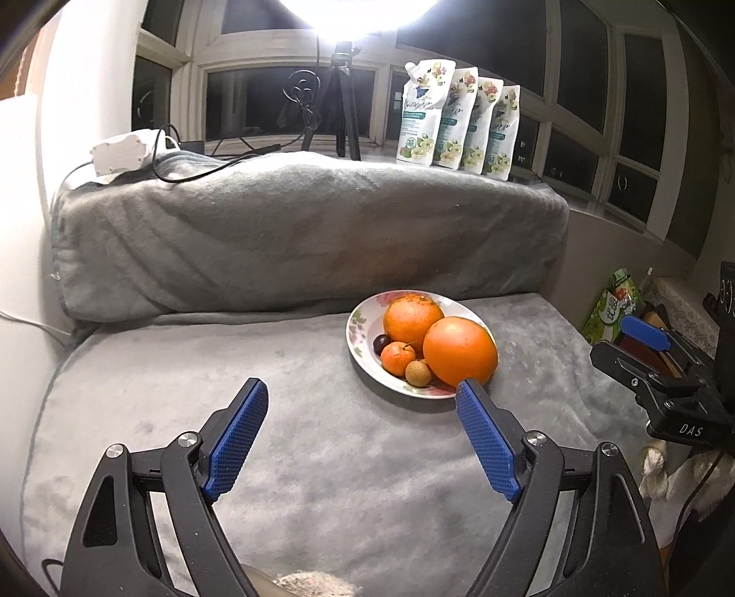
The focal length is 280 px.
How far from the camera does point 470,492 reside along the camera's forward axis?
19.2 centimetres

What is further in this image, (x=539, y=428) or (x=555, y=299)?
(x=555, y=299)

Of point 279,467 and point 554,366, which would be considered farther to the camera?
point 554,366

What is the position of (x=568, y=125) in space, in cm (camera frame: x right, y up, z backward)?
(112.9, 98.8, -100.2)

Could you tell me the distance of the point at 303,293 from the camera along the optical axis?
0.355 meters

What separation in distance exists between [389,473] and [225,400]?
17.4 centimetres

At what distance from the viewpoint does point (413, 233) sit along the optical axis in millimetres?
346

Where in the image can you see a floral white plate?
[362, 356]

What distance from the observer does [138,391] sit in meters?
0.233

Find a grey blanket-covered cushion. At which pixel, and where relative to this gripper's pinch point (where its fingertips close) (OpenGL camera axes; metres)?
(298,229), offset (-0.070, 0.119, -0.170)

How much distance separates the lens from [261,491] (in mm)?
184

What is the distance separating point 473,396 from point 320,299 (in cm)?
29.4

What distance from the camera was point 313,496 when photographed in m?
0.187

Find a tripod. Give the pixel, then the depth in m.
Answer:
(340, 110), 0.353 m

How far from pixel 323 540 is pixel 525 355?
13.12 inches

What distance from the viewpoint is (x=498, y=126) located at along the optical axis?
1.534 ft

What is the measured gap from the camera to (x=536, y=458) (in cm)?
6.2

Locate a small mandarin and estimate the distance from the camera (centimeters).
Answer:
[398, 358], 28.3 centimeters

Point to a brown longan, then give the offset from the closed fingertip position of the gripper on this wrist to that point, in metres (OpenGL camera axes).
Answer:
(418, 373), offset (0.055, -0.031, -0.135)

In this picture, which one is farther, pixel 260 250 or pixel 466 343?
pixel 260 250

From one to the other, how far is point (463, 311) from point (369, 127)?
894 millimetres

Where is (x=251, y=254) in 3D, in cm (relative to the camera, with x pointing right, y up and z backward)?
(-12.8, 5.8, -30.4)
